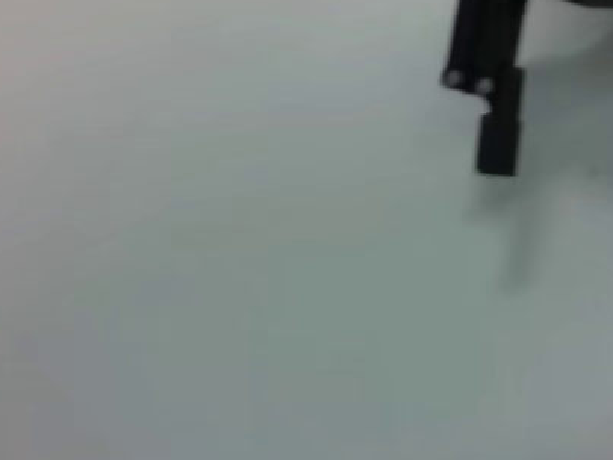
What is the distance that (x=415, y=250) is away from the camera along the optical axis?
28.6 centimetres

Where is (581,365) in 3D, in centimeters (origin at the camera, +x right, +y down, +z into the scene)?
(7.8, 3.8, 26.4)

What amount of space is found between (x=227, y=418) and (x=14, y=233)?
10.9 cm

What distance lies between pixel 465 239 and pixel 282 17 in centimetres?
10.2

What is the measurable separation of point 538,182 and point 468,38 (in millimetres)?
72

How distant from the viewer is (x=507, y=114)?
227 mm

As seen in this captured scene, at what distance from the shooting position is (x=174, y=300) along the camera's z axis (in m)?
0.307

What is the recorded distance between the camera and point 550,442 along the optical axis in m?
0.262

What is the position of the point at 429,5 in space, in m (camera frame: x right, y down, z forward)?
(0.039, -0.072, 0.306)

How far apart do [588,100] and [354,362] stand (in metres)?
0.104

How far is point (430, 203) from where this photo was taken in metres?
0.289

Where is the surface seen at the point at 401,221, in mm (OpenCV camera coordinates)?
(30, -3, 290)

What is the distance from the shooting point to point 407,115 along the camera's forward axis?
0.977 feet

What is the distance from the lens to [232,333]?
0.298 m

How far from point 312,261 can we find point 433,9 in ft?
0.294

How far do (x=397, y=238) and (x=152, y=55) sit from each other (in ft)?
0.374

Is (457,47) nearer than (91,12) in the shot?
Yes

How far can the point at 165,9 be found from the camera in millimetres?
335

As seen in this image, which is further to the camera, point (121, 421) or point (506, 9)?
point (121, 421)

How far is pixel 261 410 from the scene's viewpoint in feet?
0.949

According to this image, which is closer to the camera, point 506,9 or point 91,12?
point 506,9
